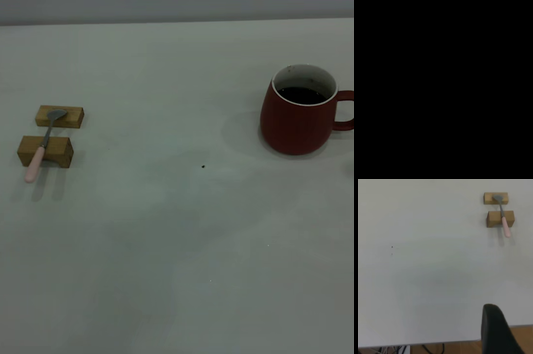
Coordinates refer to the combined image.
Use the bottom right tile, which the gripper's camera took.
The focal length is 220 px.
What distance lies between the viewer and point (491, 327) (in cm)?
9.8

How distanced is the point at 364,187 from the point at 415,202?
16.1cm

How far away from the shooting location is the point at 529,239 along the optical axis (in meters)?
0.557

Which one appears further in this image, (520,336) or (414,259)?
(520,336)

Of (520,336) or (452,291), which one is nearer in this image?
(452,291)

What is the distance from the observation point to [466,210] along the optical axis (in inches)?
23.65

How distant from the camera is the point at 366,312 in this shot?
0.479m

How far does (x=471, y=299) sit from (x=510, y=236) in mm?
192

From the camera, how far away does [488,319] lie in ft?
0.349

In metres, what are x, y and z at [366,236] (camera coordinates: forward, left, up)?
(0.567, 0.202, 0.077)

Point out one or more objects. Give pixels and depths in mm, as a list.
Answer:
- pink spoon [503,219]: 542 mm

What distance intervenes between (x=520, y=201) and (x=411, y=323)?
0.425m

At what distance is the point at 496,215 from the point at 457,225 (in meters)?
0.098

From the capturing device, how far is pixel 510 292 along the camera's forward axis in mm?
497

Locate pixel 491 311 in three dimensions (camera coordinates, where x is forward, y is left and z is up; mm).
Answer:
(113, -23, -23)

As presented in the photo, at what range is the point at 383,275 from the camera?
518 mm

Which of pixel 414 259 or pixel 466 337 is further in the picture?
pixel 414 259

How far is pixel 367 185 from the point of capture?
0.645 m
